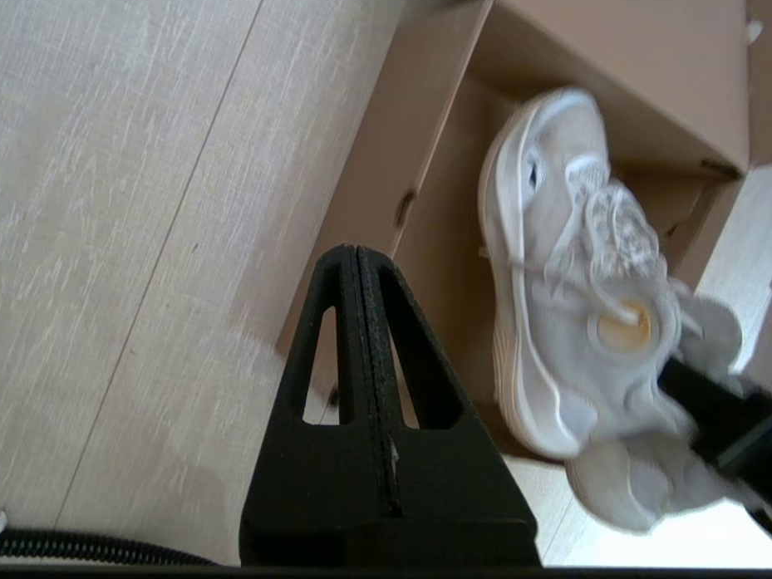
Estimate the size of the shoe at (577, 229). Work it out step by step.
True span ≈ 28.2 cm
Edge pixels: (563, 89), (598, 439)
Span in pixels = √((598 − 563)² + (439 − 89)²) = 352 px
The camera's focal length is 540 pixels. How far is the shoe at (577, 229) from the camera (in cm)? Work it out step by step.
Distance from the camera = focal length × true span / span in pixels = 540 × 28.2 / 352 = 43.3 cm
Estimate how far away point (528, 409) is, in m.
0.428
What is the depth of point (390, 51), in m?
0.483
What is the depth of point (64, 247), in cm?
42.9
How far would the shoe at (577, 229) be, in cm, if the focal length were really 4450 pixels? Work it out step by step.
Distance from the camera = focal length × true span / span in pixels = 4450 × 28.2 / 352 = 356.5 cm
